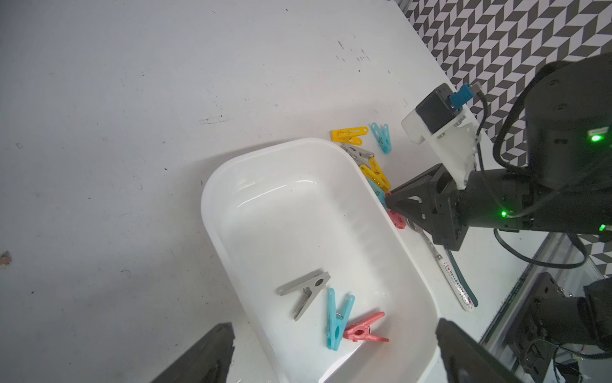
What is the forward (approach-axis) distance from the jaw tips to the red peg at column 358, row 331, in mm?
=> approx. 96 mm
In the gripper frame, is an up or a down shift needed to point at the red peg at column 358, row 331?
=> down
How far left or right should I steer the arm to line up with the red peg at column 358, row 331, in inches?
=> right by 1.7 in
